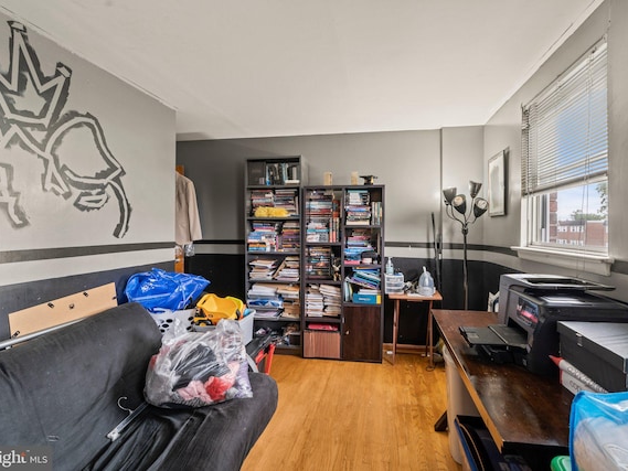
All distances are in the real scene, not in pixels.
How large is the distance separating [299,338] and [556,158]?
2.69 meters

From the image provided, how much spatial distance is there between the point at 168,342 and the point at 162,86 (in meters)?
1.89

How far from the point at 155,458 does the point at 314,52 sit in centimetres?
219

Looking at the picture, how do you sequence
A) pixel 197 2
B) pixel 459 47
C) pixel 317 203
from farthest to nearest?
pixel 317 203
pixel 459 47
pixel 197 2

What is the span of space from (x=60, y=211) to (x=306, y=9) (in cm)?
179

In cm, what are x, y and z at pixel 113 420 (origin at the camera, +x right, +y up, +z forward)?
(-90, -84, 123)

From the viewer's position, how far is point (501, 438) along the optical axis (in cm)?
64

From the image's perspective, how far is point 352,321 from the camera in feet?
8.57

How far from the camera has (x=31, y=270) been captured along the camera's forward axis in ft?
4.84

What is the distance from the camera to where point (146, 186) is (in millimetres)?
2184

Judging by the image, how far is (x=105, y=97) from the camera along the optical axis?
1.86 meters

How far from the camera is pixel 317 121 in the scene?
8.78 ft

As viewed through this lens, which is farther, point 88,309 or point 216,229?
point 216,229

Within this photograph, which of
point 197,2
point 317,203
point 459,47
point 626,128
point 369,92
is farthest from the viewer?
point 317,203

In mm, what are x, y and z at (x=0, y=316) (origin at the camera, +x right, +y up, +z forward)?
(-1519, -393, 1361)

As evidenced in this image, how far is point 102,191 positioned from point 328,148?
2094 millimetres

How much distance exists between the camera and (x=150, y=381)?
1.31 m

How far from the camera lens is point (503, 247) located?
6.93 feet

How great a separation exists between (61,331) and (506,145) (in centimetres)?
317

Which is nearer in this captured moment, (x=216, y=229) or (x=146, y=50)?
(x=146, y=50)

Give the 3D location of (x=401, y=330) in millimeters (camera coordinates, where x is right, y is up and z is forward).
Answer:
(981, -1051, 2802)

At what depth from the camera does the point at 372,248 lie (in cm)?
269

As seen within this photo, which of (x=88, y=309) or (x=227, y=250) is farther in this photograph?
(x=227, y=250)
